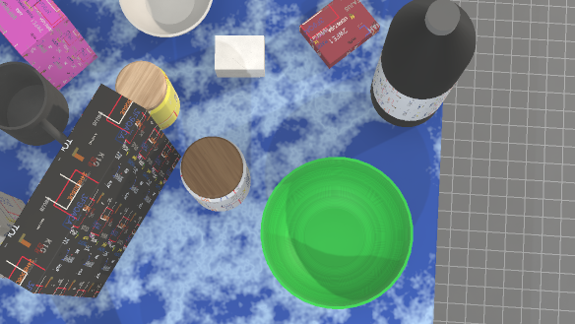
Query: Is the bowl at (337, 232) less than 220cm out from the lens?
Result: Yes.
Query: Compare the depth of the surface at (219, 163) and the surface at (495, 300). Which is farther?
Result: Between the surface at (219, 163) and the surface at (495, 300), the greater distance from the camera belongs to the surface at (495, 300).
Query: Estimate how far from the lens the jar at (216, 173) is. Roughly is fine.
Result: The z-distance from the camera to the jar at (216, 173) is 105cm.
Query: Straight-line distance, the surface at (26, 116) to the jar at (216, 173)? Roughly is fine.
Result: The direct distance between the surface at (26, 116) and the jar at (216, 173) works out to 29cm.
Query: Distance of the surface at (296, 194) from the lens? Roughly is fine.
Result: The surface at (296, 194) has a depth from the camera of 115cm.
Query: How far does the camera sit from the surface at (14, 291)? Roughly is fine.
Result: Measured from the camera, the surface at (14, 291) is 116cm away.
